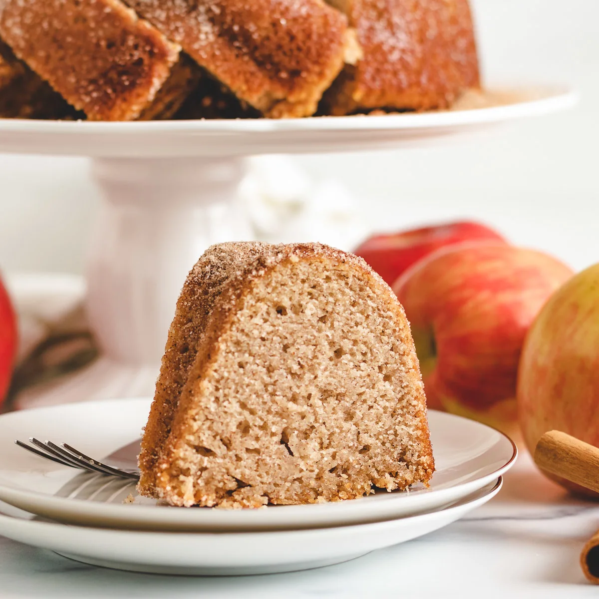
If you measured straight from the slice of bundt cake at [285, 384] to the silver fork at [79, 458] with a ruler, what would you get? -> 7.7 cm
From where this photo was taken, how far away is the red apple at [476, 323]? -> 57.0 cm
open gripper how much for the slice of bundt cake at [285, 384]? -> 8.6 cm
what depth is the silver fork at -> 47.3 cm
